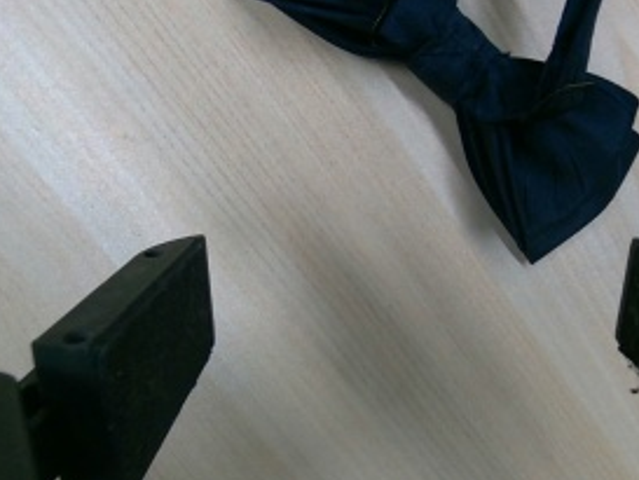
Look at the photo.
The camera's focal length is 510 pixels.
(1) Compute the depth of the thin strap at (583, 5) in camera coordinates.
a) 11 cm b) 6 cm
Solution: a
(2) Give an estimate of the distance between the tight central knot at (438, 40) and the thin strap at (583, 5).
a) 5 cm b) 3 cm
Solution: b
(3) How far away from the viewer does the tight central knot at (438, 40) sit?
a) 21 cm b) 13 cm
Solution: b
